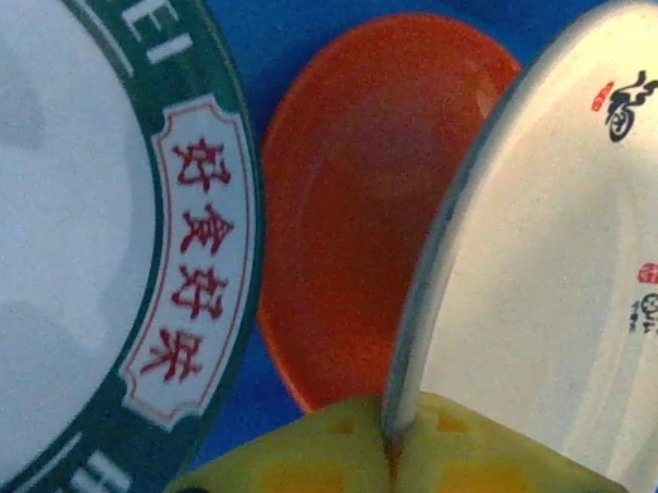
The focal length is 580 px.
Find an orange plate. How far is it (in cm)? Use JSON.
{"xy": [373, 130], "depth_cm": 18.2}
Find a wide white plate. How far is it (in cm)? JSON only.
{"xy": [558, 299], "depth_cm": 14.5}
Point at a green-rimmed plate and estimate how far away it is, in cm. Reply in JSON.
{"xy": [82, 190], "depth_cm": 12.6}
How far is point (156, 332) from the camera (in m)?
0.135
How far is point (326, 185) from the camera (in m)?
0.171
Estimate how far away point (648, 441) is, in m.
0.177
